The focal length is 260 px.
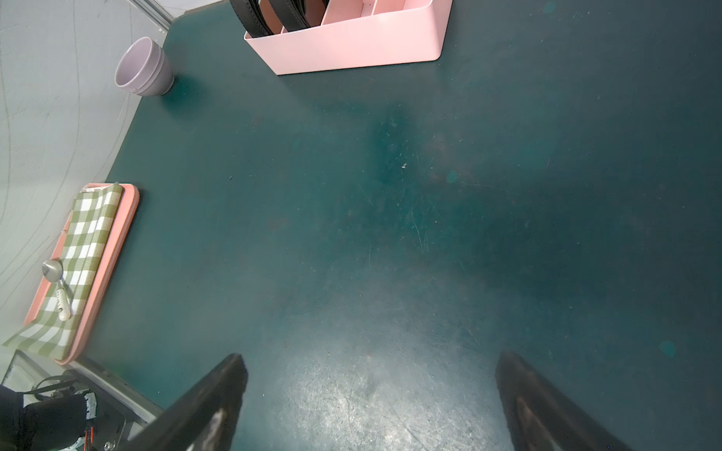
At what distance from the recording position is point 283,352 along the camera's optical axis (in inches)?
12.27

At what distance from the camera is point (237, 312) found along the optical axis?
1.164 feet

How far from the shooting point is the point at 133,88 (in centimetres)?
54.3

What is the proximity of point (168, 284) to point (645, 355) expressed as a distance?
1.885 ft

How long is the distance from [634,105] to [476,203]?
0.540ft

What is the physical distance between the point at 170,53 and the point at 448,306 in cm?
83.7

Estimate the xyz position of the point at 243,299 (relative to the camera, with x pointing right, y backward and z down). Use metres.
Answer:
(-0.159, -0.357, 0.094)

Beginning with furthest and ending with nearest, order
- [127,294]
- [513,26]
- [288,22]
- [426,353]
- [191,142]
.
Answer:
1. [191,142]
2. [127,294]
3. [288,22]
4. [513,26]
5. [426,353]

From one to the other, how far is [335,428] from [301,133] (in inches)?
14.14

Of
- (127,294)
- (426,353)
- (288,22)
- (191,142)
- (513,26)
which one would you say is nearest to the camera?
(426,353)

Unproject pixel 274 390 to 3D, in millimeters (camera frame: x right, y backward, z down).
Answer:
(-100, -304, 178)

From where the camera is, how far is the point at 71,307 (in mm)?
473

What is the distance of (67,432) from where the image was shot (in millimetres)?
361

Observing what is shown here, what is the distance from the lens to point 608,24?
0.890 feet

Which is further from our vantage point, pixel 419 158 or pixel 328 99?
pixel 328 99

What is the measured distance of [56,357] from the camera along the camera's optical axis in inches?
17.63

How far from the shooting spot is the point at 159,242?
18.15 inches

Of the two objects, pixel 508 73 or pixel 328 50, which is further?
pixel 328 50

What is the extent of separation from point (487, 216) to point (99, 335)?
2.101 feet

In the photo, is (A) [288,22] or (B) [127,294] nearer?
(A) [288,22]

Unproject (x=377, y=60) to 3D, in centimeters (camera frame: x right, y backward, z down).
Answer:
(2.5, -36.9, -22.0)

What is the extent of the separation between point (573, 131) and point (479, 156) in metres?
0.088

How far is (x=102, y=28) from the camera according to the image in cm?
58.1
